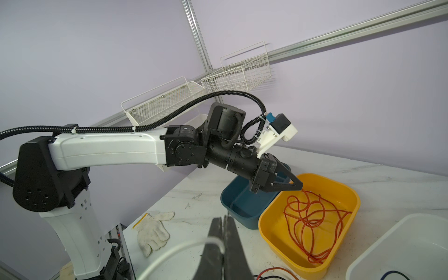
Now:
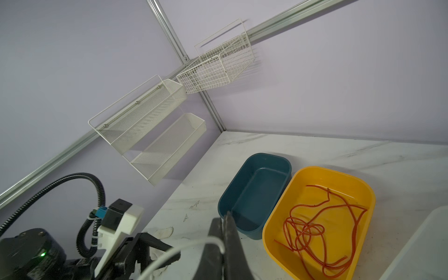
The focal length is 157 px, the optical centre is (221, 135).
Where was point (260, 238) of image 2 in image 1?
[256, 228]
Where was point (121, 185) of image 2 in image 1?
[134, 166]
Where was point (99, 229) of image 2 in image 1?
moved
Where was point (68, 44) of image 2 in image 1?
[119, 38]
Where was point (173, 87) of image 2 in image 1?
[196, 89]
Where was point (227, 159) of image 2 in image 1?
hidden
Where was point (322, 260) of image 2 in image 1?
[308, 251]
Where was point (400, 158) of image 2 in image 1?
[388, 178]
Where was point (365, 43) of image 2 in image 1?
[365, 76]
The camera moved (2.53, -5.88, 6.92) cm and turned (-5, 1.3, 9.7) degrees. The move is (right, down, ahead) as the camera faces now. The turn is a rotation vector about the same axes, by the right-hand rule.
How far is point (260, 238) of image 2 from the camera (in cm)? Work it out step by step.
In image 1: (256, 228)
Lens distortion: small, but non-square pixels can throw off triangulation
Depth by eye ≈ 41.1 cm
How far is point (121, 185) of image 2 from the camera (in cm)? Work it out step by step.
In image 1: (134, 166)
Lens distortion: small
Corrected for the turn = (134, 166) rotated by (5, -1.3, -9.7) degrees = (136, 167)
Shift in y = 167 − 185 = -18 px
Pixels from centre = 167 − 135 = 32 px
Depth = (focal length × move down − pixels from centre × move ahead) / shift = (157 × (-5.88) − 32 × 6.92) / (-18) = (-923.16 − 221.44) / (-18) = -1144.6 / (-18) = 63.6 cm
